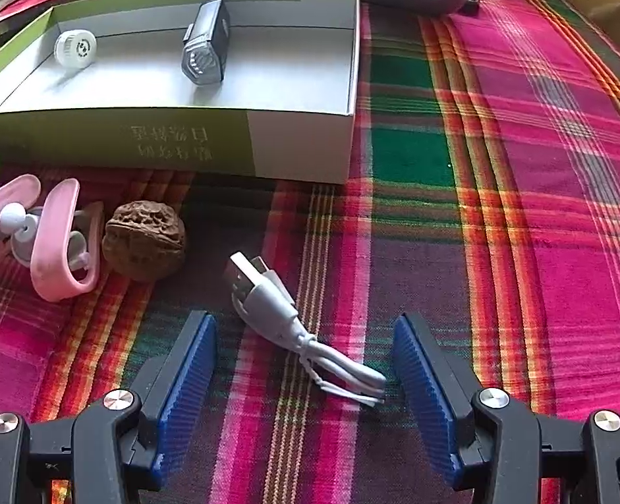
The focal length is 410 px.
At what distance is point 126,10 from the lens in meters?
0.233

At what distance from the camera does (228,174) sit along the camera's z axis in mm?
162

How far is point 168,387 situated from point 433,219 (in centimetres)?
11.5

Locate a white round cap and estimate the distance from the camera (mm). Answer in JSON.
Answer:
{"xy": [76, 47], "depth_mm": 210}

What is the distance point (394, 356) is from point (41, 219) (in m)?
0.133

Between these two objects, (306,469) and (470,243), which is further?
(470,243)

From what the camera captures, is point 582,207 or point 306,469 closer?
point 306,469

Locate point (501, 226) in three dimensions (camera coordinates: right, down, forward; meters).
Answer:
(0.078, -0.009, 0.152)

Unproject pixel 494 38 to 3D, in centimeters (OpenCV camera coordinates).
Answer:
(14.0, -15.6, 25.0)

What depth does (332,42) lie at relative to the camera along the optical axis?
0.227m

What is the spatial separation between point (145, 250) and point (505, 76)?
0.745ft

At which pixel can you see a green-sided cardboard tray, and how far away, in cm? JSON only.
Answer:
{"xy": [145, 144], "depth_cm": 15.3}

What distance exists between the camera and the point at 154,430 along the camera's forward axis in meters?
0.071

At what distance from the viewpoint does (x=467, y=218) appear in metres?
0.154

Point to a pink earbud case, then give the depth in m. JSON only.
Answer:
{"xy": [45, 232], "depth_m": 0.123}

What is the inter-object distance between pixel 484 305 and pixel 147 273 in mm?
116

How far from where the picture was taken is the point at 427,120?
0.188m

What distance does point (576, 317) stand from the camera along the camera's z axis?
12.8cm

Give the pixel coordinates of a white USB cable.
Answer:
(298, 331)

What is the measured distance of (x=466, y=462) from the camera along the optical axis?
0.217 feet

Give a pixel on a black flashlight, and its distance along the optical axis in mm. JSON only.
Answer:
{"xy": [207, 41], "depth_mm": 182}

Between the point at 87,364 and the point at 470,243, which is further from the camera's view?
the point at 470,243
